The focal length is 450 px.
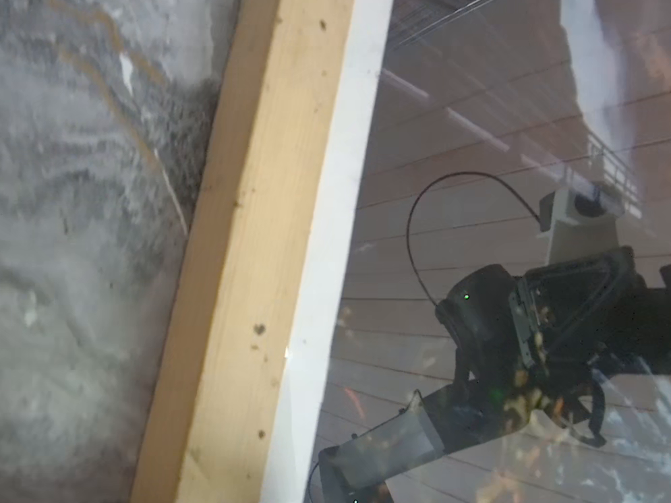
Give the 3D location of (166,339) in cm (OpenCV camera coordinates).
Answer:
(-3.9, 1.9, 9.7)

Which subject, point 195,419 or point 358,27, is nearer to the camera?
point 195,419

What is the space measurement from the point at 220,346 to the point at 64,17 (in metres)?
0.072

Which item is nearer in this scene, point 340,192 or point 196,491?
point 196,491

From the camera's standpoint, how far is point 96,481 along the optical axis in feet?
0.279

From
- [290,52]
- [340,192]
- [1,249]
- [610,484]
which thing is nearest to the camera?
[1,249]

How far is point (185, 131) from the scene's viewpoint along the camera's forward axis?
0.105 m

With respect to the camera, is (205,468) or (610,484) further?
(610,484)

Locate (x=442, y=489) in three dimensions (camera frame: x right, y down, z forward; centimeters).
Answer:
(3.1, 7.0, 15.1)

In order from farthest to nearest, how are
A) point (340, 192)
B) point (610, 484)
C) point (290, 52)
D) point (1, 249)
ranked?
point (610, 484), point (340, 192), point (290, 52), point (1, 249)

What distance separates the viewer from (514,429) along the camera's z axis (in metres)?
0.178

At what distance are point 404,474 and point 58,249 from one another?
0.373ft

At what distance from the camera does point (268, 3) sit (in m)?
0.108

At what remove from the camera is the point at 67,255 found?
3.31 inches

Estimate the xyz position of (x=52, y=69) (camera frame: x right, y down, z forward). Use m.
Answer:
(-0.058, -0.036, 0.085)

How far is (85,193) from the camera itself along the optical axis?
0.088m

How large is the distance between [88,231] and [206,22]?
57mm

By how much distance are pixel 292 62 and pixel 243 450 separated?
79 millimetres

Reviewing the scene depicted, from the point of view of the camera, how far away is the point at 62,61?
87 millimetres

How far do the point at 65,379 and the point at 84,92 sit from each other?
0.189ft

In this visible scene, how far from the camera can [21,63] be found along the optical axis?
8.1 cm

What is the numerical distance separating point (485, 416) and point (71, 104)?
154mm

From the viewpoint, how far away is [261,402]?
91 millimetres
